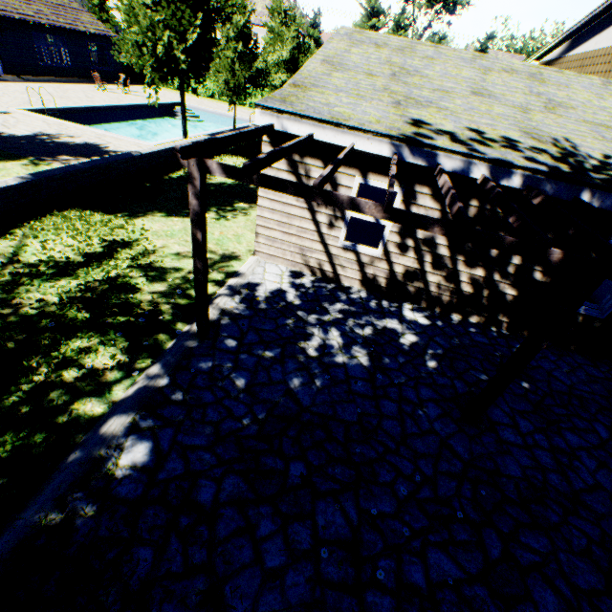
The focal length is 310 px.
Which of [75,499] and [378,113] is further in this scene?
[378,113]

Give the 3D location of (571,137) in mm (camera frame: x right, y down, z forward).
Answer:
(6182, -3932, 7129)

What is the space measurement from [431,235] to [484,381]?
3.15 meters

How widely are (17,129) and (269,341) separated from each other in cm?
1611

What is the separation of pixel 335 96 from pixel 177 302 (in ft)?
18.7

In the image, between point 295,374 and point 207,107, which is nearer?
point 295,374

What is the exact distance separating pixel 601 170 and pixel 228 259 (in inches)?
309

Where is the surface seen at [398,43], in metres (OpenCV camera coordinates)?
(3.51, -9.99, 11.65)

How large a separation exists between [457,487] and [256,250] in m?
6.40

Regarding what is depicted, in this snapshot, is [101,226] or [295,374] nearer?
[295,374]

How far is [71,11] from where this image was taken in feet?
87.4

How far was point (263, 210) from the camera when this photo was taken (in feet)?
24.0

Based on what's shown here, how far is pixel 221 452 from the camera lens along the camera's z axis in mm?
4004

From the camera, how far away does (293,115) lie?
18.6 ft

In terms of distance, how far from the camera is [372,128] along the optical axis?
5.54 meters

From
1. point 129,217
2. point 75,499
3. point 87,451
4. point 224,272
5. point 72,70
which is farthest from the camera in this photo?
point 72,70

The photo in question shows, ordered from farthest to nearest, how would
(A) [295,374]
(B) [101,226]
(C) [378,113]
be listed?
(B) [101,226] > (C) [378,113] > (A) [295,374]

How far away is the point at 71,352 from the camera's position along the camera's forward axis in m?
4.80

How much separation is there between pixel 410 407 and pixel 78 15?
4149 centimetres

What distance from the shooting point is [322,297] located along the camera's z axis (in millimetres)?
7191

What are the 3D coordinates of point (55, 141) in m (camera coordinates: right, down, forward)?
(-10.48, -6.92, 12.83)

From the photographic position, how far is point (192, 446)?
401 cm

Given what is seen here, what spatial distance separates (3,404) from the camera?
4.00 metres
